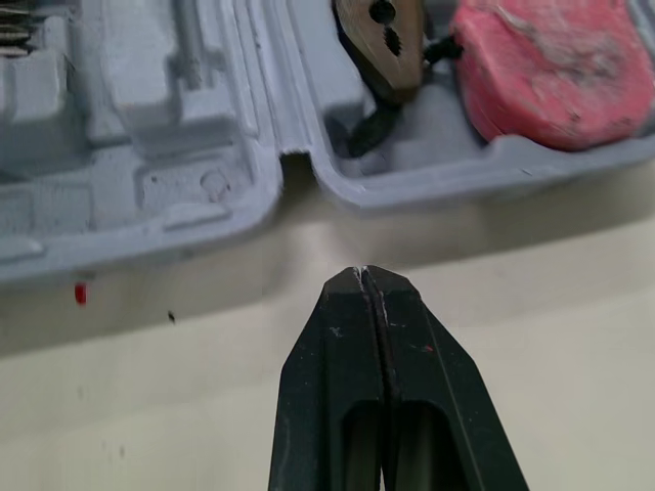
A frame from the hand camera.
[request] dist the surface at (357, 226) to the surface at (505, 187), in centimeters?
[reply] Looks like 4.0 cm.
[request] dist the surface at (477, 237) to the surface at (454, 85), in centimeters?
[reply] Looks like 5.1 cm.
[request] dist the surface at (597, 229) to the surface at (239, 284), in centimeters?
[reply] Looks like 10.6 cm.
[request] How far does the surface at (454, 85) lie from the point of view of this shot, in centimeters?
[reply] 12.9 cm from the camera.
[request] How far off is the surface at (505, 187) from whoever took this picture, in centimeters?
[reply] Approximately 10.5 cm.
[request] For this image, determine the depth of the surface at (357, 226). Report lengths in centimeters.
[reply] It's 11.4 cm away.
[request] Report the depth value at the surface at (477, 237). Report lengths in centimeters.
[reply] Depth: 11.6 cm.
